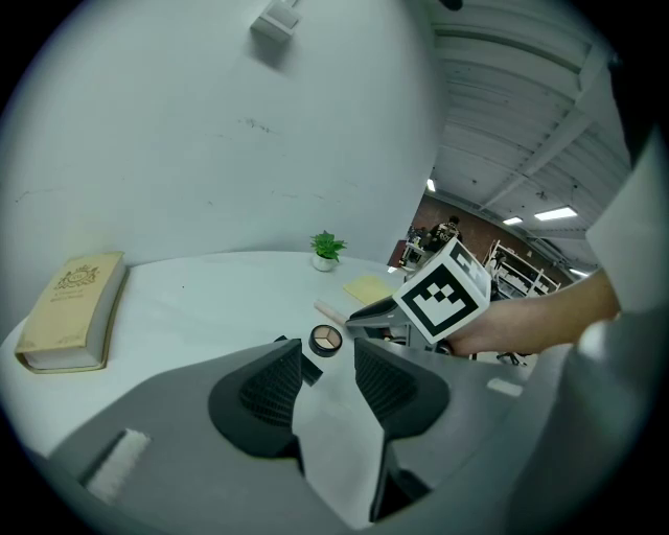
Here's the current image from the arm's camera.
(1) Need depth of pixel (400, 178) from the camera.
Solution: 971 mm.
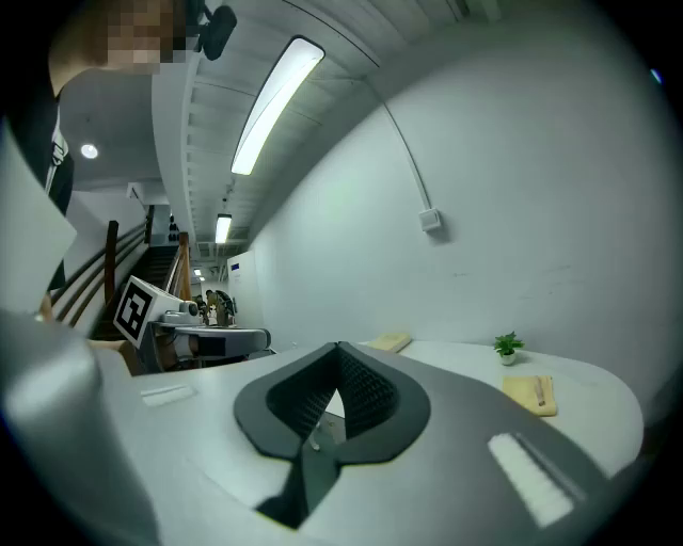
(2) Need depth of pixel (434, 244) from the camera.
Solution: 688 mm.
